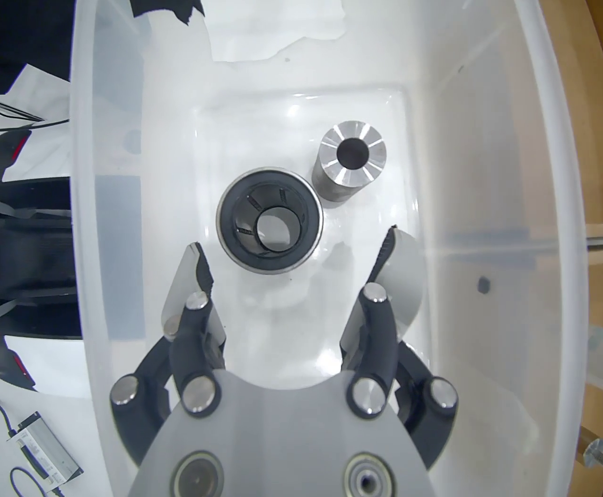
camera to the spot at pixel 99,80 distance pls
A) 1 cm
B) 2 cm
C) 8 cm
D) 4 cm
C) 8 cm
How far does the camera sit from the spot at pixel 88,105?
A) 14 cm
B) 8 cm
B) 8 cm
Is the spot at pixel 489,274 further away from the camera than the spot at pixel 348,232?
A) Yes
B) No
B) No
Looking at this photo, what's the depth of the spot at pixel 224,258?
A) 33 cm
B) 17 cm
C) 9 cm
B) 17 cm
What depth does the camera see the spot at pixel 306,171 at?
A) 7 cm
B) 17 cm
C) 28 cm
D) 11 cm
B) 17 cm
